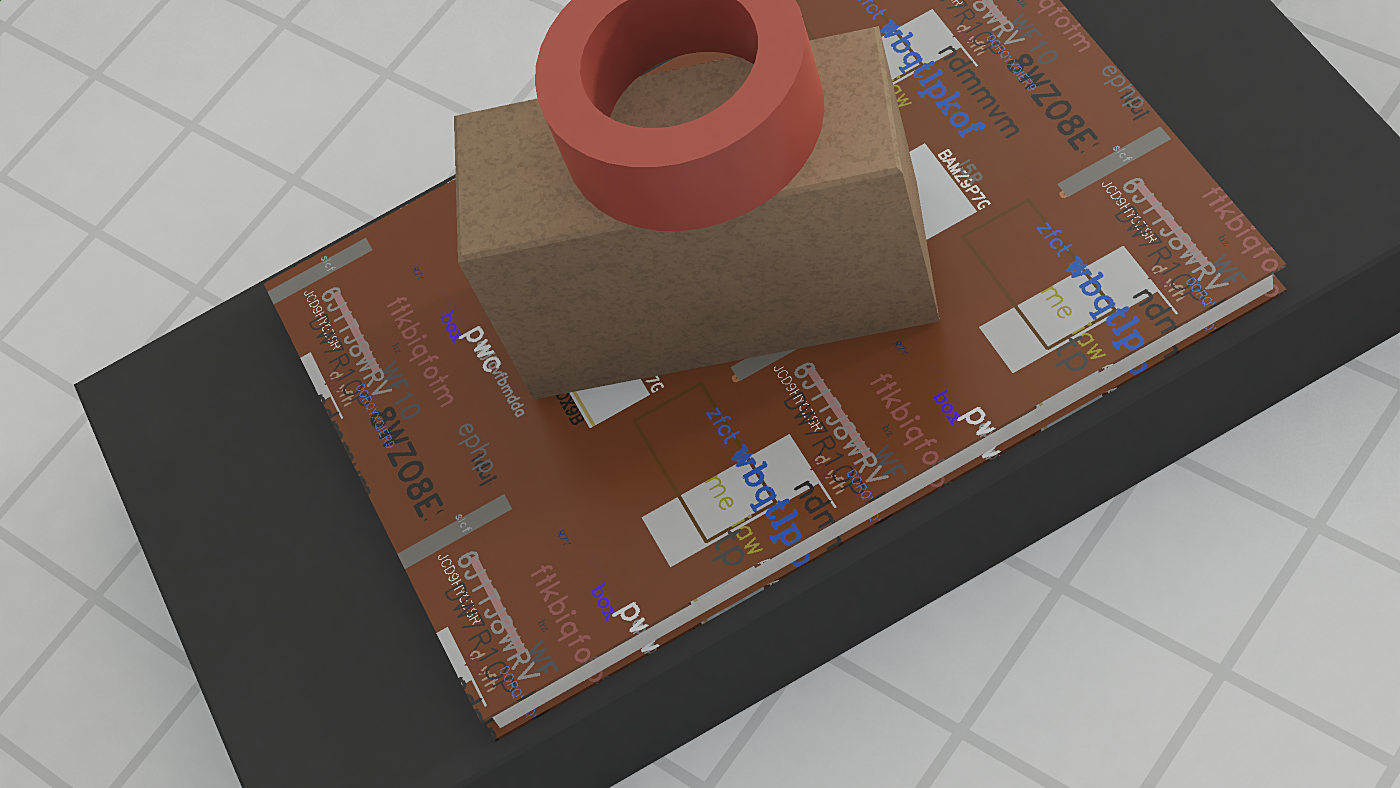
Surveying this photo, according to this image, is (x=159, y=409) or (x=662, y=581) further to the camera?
(x=159, y=409)

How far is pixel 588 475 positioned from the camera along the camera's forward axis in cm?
44.6

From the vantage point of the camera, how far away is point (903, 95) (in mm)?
477

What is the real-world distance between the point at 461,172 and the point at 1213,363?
0.147 m

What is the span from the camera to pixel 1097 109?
0.464 m

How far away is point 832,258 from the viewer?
1.396 ft

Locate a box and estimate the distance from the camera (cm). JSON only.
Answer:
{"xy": [706, 283], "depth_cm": 42.9}

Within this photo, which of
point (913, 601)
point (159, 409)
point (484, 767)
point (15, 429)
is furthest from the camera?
point (15, 429)

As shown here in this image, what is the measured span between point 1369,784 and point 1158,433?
0.254 feet

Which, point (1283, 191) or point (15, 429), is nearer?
point (1283, 191)

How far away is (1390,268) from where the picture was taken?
448 mm

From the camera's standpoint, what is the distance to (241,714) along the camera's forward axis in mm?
448

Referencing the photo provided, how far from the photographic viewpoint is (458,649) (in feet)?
1.420

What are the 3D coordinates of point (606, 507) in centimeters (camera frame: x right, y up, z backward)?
(-1.8, -2.2, -44.2)

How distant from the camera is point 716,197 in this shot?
401 millimetres

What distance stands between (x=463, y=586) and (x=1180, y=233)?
153mm

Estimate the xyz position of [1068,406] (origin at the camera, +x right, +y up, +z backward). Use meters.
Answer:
(0.070, -0.002, -0.441)

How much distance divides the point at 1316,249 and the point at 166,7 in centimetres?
30.6
